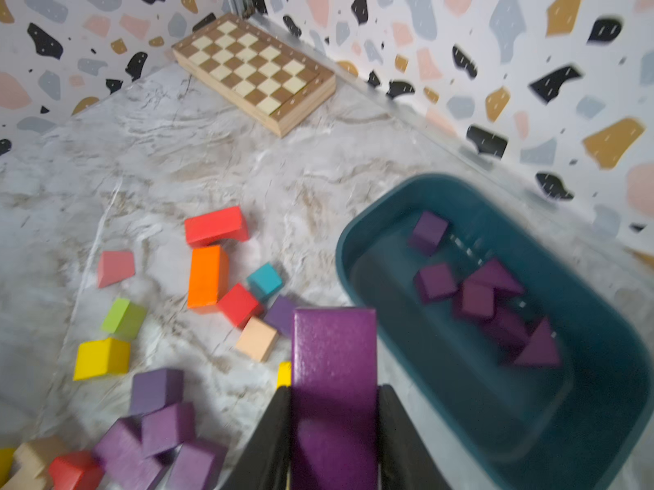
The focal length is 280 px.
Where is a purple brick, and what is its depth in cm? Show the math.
Pixel: (333, 344)
Edges: (292, 399), (376, 399)
Apparent size = 376 − 292 = 84 px
Physical size ≈ 2.6 cm
Depth = focal length × physical size / apparent size = 280 × 2.6 / 84 = 8.7 cm
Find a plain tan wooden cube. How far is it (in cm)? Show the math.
Pixel: (260, 335)
Edges: (242, 331), (272, 348)
Apparent size = √((272 − 242)² + (348 − 331)²) = 34 px
Physical size ≈ 3.2 cm
Depth = focal length × physical size / apparent size = 280 × 3.2 / 34 = 26.4 cm
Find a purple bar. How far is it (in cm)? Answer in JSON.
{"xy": [279, 317], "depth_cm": 27.1}
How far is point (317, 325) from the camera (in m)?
0.09
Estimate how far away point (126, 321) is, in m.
0.26
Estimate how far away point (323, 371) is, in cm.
8.7
